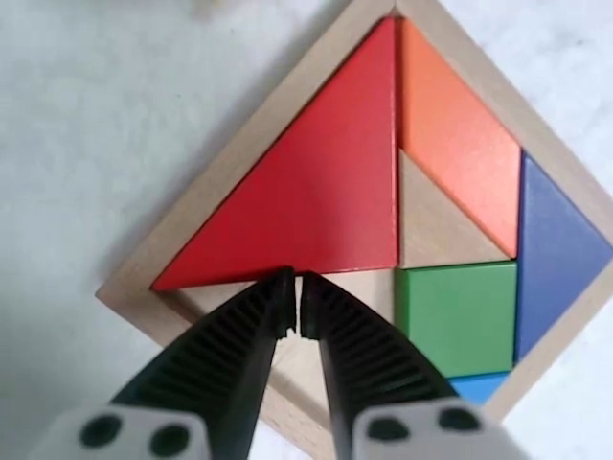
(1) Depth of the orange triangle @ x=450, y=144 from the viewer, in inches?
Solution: 4.8 inches.
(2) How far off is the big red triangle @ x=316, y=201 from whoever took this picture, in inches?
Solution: 4.7 inches.
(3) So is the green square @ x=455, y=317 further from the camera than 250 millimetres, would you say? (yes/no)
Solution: No.
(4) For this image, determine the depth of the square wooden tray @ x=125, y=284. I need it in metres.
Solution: 0.117 metres.
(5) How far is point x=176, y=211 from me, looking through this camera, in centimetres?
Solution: 11.7 centimetres.
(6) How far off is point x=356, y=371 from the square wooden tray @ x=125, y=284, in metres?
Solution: 0.067 metres.
